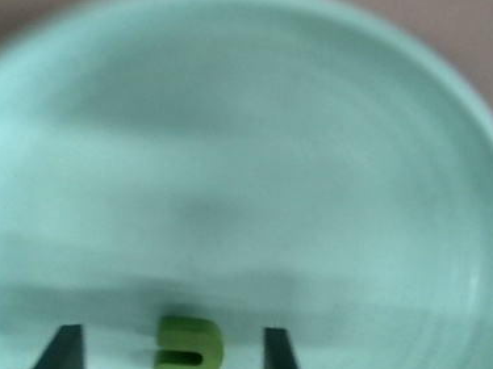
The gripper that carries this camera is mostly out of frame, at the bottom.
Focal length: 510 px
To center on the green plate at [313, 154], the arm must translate right.
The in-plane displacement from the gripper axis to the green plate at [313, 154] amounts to 0.044 metres to the right and 0.064 metres up.
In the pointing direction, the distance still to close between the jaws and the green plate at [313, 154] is 0.006 metres.
